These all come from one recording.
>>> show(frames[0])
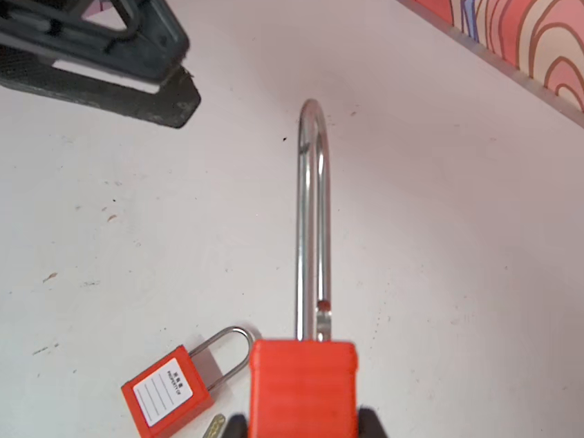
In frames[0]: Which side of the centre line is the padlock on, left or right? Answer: Left
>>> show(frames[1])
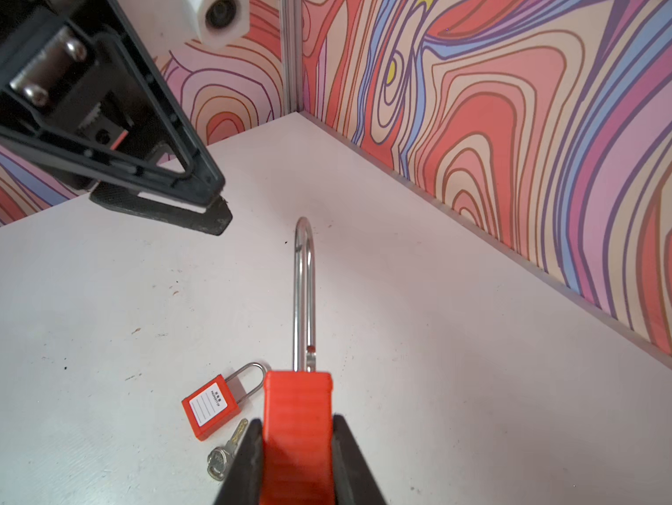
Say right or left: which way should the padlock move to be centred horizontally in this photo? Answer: Right
